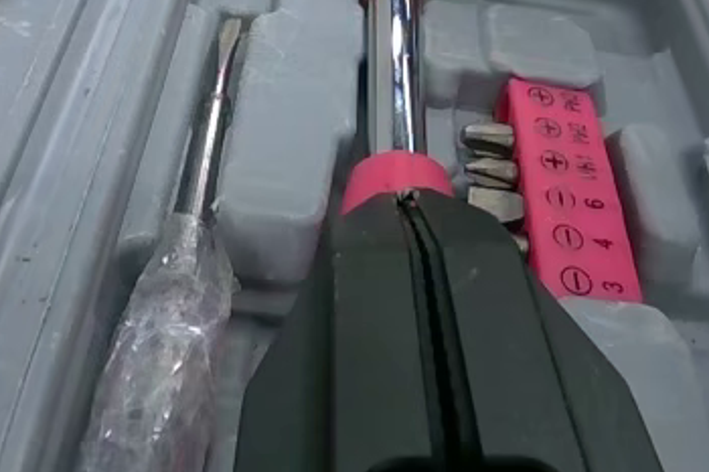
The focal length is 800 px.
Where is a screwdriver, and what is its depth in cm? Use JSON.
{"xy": [146, 442], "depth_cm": 9.5}
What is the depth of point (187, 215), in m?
0.117
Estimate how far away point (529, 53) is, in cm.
14.8
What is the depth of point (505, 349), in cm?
6.6
